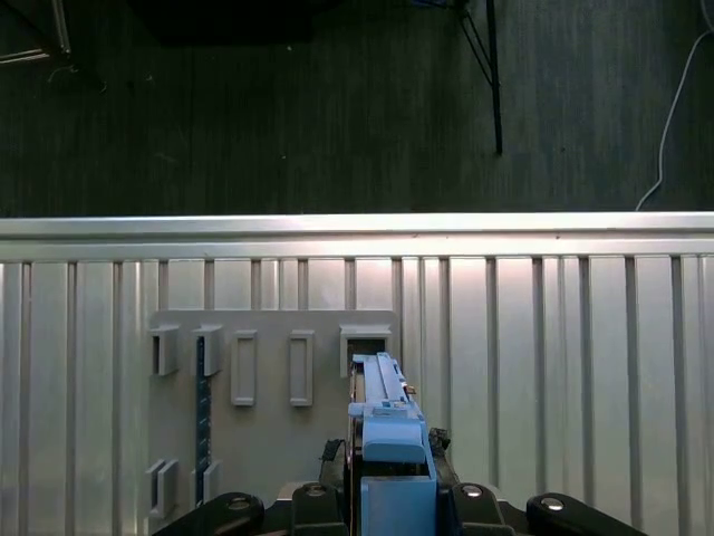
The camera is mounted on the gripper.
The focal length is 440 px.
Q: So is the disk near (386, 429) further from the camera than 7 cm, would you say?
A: Yes.
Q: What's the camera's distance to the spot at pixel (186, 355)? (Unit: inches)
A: 14.2 in.
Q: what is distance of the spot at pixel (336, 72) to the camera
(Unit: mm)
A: 1204 mm.
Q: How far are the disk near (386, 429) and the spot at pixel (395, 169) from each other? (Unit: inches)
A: 43.8 in.
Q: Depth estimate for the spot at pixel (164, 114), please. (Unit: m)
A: 1.206 m.
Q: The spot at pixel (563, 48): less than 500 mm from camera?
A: No.
